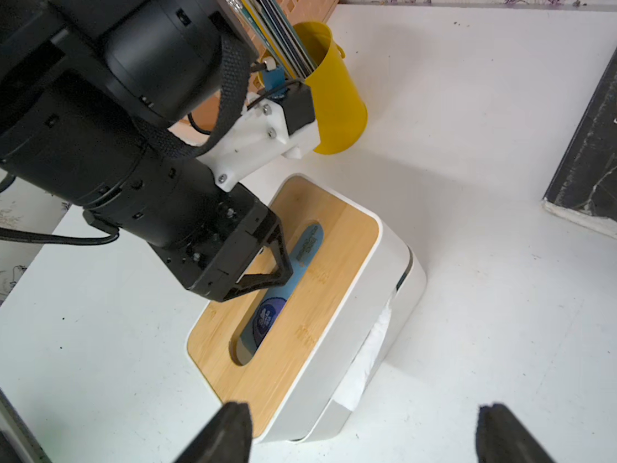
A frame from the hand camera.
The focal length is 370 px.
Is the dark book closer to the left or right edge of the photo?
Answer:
right
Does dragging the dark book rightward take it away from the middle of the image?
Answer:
yes
